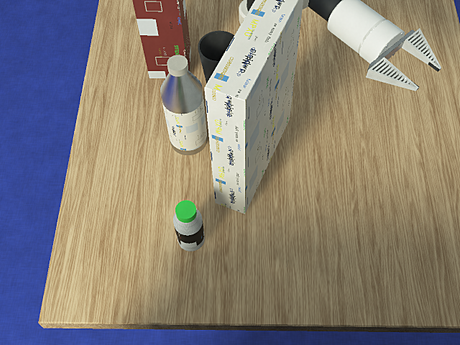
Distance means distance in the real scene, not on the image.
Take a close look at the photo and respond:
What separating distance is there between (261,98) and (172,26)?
0.29 metres

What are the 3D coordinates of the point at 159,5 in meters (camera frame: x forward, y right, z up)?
(0.920, -0.112, 0.268)

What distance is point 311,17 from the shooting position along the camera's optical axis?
3.770 feet

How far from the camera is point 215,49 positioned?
3.332 feet

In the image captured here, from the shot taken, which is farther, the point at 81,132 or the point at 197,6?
the point at 197,6

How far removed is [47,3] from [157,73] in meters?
1.51

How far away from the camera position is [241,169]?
2.667 feet

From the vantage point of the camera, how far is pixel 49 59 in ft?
7.19

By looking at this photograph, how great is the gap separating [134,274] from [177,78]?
304 mm

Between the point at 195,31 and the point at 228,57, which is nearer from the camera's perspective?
the point at 228,57

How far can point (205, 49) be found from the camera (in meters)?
1.00

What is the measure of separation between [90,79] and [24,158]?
3.264 ft

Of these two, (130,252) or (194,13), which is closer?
(130,252)

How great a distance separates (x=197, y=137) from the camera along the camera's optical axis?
3.124ft

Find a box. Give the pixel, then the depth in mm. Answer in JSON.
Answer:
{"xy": [251, 99], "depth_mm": 701}

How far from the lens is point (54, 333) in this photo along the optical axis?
1655 mm

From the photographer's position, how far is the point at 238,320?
841 mm

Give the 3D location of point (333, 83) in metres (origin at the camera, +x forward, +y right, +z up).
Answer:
(1.063, 0.192, 0.166)
